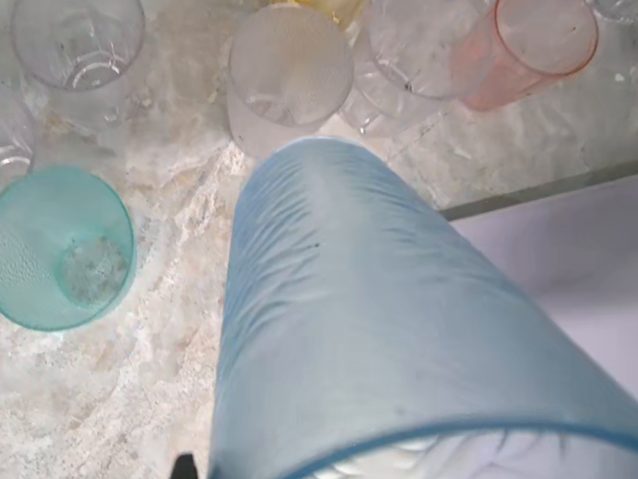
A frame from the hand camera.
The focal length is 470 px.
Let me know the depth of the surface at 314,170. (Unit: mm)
152 mm
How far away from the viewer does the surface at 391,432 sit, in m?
0.07 m
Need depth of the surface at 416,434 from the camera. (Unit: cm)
7 cm
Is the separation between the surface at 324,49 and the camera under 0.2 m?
no
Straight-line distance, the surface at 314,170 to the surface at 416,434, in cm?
9 cm
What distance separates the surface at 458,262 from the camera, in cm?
11 cm
